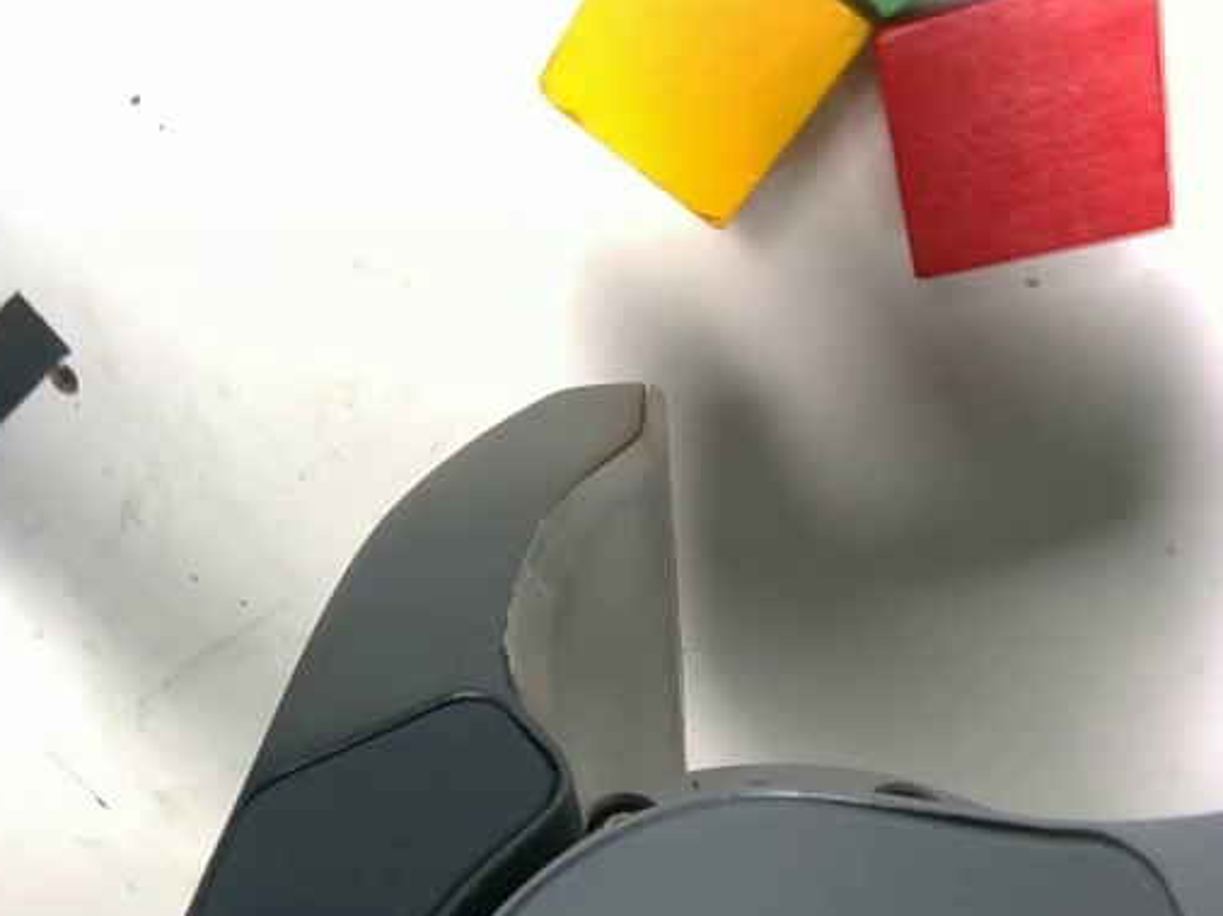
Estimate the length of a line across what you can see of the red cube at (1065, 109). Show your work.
Actual size ≈ 4.0 cm
Endpoints: (895, 143), (1162, 90)
Apparent size = √((1162 - 895)² + (143 - 90)²) = 272 px
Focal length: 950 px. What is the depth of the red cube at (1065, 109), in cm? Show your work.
Distance from the camera = focal length · actual size / apparent size = 950 · 4.0 / 272 = 14.0 cm
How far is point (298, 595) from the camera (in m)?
0.28
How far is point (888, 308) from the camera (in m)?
0.20
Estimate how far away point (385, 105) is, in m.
0.21
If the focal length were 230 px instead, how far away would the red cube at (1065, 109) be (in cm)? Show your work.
Distance from the camera = focal length · actual size / apparent size = 230 · 4.0 / 272 = 3.4 cm
